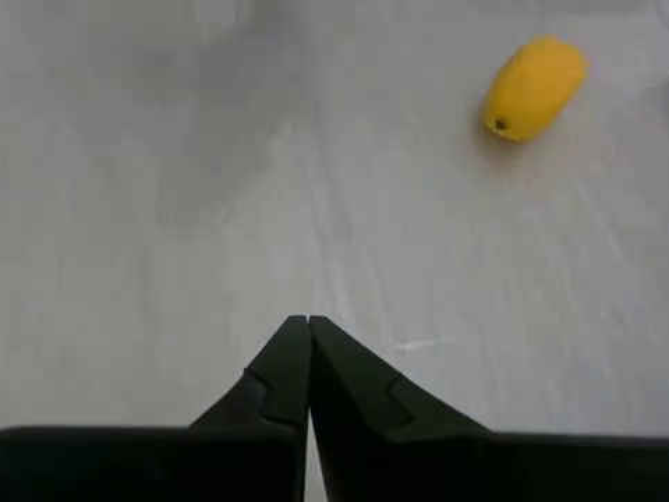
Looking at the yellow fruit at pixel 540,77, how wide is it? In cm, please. 4.1
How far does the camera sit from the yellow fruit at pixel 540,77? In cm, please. 24.8
